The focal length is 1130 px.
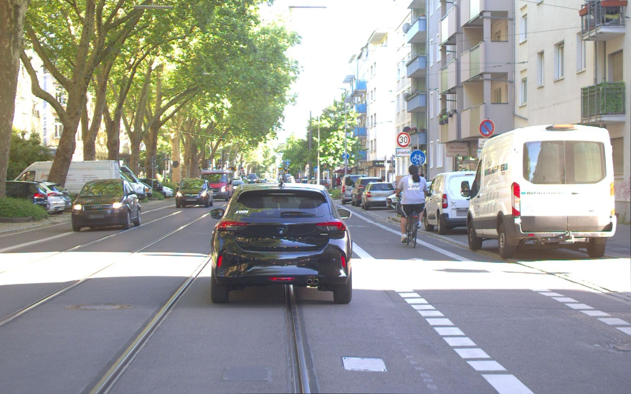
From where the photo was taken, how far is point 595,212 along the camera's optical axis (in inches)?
825

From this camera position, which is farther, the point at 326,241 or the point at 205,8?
the point at 205,8

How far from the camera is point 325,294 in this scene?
1305cm

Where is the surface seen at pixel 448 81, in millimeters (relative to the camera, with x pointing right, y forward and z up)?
(8852, 73738, 7276)

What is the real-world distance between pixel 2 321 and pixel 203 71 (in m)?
62.4

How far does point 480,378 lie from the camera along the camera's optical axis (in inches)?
350

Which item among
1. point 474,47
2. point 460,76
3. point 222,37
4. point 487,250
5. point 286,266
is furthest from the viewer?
point 222,37

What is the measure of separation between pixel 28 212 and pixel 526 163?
78.4 feet

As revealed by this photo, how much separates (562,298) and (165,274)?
6.23 metres

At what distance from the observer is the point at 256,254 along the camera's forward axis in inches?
497

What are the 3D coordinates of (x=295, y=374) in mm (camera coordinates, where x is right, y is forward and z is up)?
(-137, 8867, -1420)

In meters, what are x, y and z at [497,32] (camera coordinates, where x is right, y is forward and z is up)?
(8.33, 51.03, 7.24)

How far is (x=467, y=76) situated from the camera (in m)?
58.7

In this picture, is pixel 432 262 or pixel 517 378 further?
pixel 432 262

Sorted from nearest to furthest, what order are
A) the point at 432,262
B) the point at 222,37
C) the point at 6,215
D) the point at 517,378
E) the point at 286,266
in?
the point at 517,378 → the point at 286,266 → the point at 432,262 → the point at 6,215 → the point at 222,37

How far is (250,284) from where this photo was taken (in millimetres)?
12686

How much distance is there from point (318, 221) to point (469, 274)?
19.7ft

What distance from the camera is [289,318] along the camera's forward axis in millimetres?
12285

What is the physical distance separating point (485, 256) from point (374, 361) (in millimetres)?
13772

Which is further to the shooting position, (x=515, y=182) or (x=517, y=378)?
(x=515, y=182)

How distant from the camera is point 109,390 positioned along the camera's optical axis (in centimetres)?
810

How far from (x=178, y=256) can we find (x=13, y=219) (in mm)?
20024

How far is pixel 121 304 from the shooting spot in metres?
13.5
